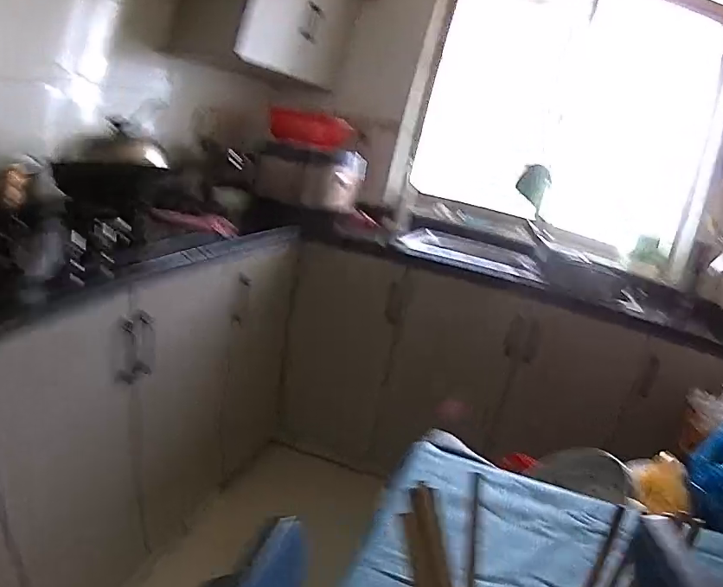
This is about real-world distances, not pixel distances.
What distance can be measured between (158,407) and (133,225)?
421 millimetres

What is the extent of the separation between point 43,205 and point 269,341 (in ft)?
2.641

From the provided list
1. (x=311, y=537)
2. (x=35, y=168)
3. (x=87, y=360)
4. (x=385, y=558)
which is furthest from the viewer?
(x=311, y=537)

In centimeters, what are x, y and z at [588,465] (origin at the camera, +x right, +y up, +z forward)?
(42.2, -31.9, 89.3)

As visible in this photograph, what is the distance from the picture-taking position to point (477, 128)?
206.6 cm

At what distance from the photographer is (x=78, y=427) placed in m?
0.872

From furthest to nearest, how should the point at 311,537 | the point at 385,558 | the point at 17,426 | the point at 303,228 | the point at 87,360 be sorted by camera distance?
the point at 303,228
the point at 311,537
the point at 87,360
the point at 17,426
the point at 385,558

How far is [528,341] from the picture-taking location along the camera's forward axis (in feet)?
4.852

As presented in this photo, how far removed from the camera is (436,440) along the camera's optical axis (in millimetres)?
689

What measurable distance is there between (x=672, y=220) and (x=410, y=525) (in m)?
2.041

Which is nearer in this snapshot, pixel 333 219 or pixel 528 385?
pixel 528 385

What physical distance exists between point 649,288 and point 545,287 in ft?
2.110

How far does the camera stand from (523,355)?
58.74 inches

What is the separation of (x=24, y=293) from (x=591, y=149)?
1919mm

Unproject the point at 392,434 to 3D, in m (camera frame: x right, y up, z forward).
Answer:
(0.096, -0.459, 1.698)

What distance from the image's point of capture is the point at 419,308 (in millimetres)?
1575

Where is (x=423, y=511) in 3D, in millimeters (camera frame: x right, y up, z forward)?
(24, -89, 205)

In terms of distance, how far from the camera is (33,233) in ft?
3.504

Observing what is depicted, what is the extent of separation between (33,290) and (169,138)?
1058 mm

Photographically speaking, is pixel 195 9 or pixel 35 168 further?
pixel 195 9

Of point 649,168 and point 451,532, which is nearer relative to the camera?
point 451,532

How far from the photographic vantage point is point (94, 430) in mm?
920

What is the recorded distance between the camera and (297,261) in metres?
1.650
